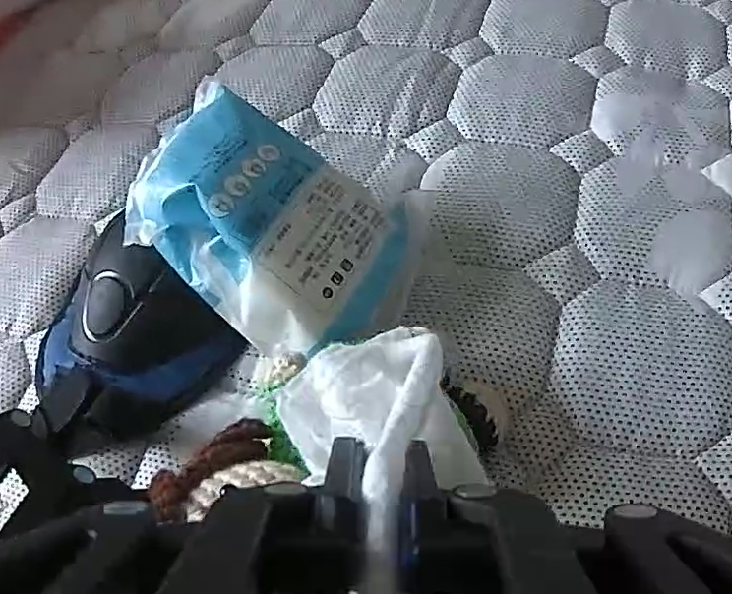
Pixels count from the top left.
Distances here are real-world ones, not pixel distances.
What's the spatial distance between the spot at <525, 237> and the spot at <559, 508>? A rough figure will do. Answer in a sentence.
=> In the real scene, the spot at <525, 237> and the spot at <559, 508> are separated by 12 cm, point to point.
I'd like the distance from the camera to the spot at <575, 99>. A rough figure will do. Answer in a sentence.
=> The depth of the spot at <575, 99> is 35 cm.
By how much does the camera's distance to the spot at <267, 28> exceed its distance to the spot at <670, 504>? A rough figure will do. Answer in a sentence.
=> With the spot at <670, 504> set to zero depth, the spot at <267, 28> sits at 21 cm.
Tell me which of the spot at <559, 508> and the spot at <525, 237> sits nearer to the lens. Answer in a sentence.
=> Of the spot at <559, 508> and the spot at <525, 237>, the shallower in depth is the spot at <559, 508>.
